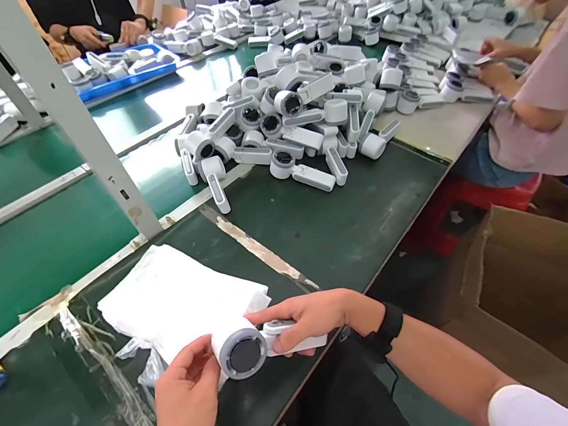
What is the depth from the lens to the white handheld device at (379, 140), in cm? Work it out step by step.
Edge pixels: (396, 120), (370, 158)
Physical size parallel to the image plane ≈ 13.0 cm
Apparent size = sqrt((396 - 370)^2 + (158 - 120)^2) = 46 px
Focal length ≈ 280 px
Depth = focal length * physical size / apparent size = 280 * 13.0 / 46 = 79.1 cm
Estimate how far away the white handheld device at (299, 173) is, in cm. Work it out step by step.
Edge pixels: (271, 160), (332, 190)
Physical size parallel to the image plane ≈ 16.8 cm
Apparent size = sqrt((332 - 271)^2 + (190 - 160)^2) = 68 px
Depth = focal length * physical size / apparent size = 280 * 16.8 / 68 = 69.2 cm
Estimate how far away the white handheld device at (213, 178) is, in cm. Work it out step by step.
Edge pixels: (209, 157), (226, 214)
Physical size parallel to the image plane ≈ 14.2 cm
Apparent size = sqrt((226 - 209)^2 + (214 - 157)^2) = 59 px
Depth = focal length * physical size / apparent size = 280 * 14.2 / 59 = 67.4 cm
